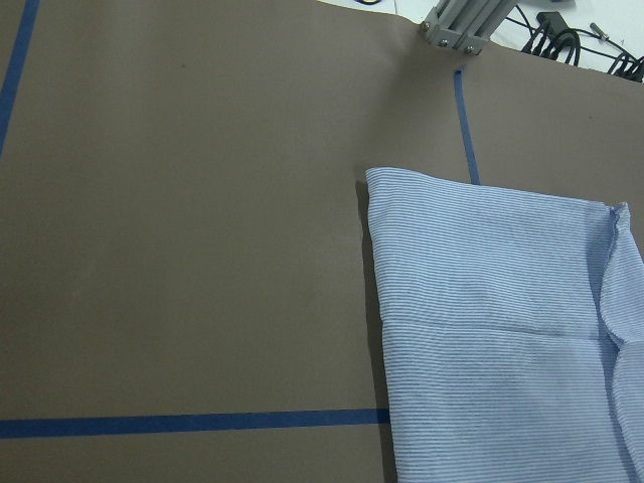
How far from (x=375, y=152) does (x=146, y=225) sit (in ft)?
0.681

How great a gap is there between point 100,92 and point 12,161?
3.27 inches

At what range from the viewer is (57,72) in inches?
13.83

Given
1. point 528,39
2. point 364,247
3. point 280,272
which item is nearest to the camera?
point 280,272

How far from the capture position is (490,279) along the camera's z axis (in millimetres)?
407

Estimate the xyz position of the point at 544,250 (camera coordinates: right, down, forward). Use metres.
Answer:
(0.210, 0.006, 0.442)

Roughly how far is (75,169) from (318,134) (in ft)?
0.632

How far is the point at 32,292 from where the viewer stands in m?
0.291

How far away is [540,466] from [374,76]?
1.198 feet

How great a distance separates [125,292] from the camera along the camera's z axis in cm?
30.8

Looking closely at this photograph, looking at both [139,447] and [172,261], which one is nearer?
[139,447]

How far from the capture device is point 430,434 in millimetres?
332

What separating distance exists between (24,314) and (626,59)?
890 millimetres

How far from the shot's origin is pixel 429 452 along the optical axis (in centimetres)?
32.6

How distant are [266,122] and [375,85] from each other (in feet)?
0.411

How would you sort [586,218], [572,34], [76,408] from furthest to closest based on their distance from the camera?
[572,34] > [586,218] > [76,408]

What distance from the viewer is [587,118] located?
0.541 metres

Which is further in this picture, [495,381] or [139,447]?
[495,381]

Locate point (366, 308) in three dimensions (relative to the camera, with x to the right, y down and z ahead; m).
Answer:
(0.034, 0.050, 0.361)

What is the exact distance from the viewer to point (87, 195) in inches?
12.76

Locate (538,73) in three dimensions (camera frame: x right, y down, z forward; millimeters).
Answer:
(251, -198, 543)

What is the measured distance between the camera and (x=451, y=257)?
40.4 centimetres
